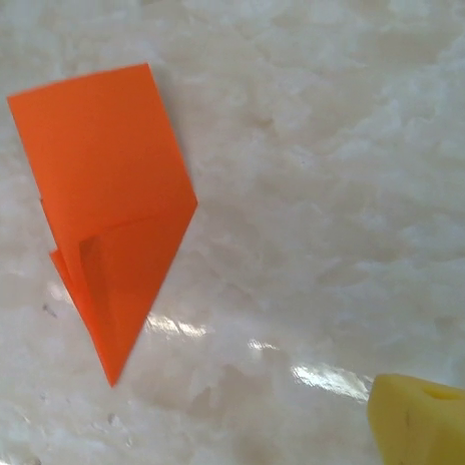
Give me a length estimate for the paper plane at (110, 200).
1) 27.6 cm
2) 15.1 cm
2
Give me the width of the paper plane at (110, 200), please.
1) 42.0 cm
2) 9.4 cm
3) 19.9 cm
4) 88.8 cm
2
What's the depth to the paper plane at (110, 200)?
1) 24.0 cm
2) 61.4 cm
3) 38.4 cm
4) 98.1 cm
1
